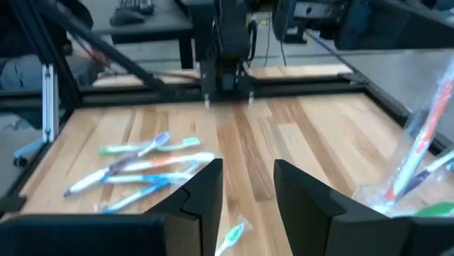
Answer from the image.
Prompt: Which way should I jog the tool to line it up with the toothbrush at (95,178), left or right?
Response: Left

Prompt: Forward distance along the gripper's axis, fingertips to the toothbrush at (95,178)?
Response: Approx. 8.5 inches

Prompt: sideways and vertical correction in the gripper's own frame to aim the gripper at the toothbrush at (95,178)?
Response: Left by 8.7 inches, then down by 5.7 inches

